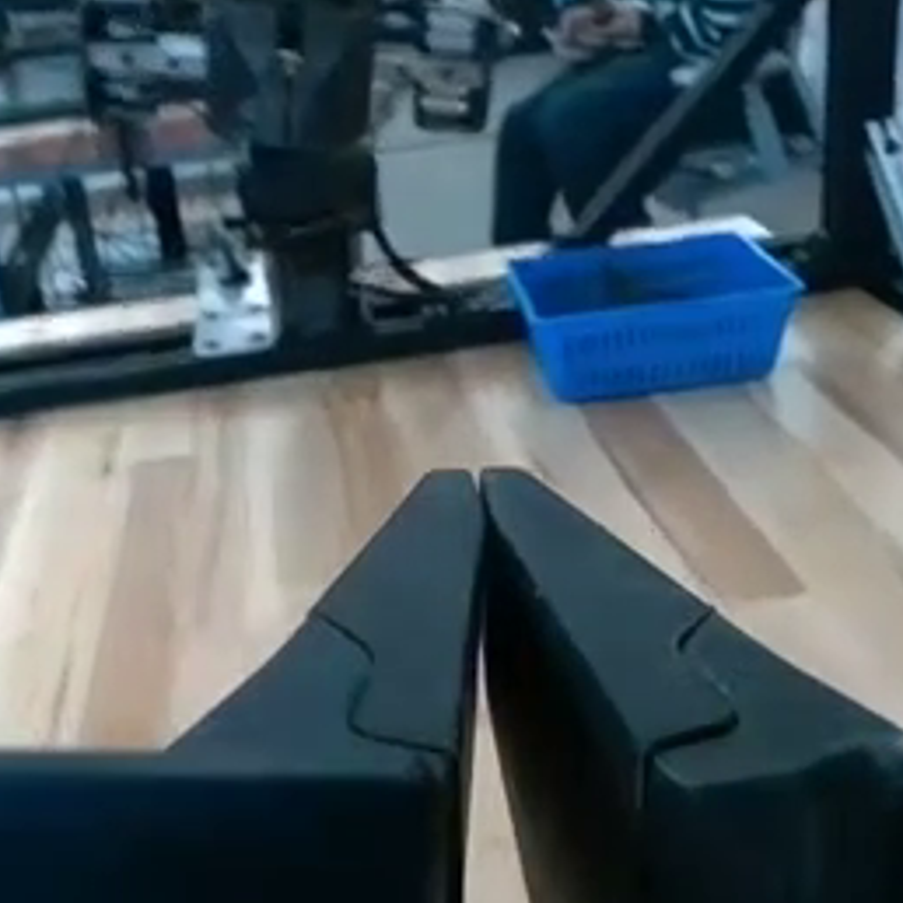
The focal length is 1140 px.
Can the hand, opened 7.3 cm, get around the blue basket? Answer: No.
